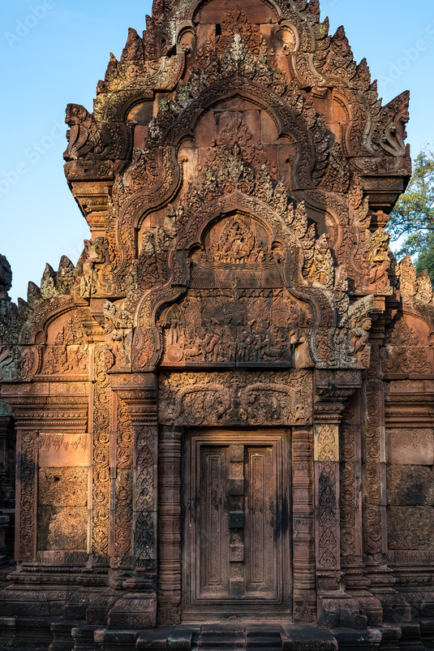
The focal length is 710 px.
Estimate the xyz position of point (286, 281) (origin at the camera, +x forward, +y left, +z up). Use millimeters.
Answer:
(7701, -755, 479)

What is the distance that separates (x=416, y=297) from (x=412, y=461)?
79.0 inches

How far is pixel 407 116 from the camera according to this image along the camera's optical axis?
28.3ft

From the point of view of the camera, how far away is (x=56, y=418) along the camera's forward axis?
8.91 meters

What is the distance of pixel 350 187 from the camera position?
8.34 metres

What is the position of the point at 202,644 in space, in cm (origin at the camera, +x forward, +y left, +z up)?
(699, 14, -308)

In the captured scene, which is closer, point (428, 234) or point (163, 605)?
point (163, 605)

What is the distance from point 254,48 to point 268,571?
6.15m

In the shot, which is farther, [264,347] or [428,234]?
[428,234]

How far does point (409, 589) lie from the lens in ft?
27.2

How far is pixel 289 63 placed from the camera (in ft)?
28.6

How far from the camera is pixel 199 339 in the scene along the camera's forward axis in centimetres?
772

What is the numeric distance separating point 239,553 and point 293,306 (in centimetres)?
273

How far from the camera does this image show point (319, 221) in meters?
8.28

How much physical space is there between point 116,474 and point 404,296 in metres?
4.08

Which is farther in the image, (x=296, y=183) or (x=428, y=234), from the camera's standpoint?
(x=428, y=234)

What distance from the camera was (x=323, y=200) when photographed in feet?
27.0

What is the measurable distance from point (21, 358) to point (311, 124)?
456cm

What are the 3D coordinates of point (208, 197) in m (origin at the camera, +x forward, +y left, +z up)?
(7.85, 0.10, 1.41)

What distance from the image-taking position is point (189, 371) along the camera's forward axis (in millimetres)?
7790

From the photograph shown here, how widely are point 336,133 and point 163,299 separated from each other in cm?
307
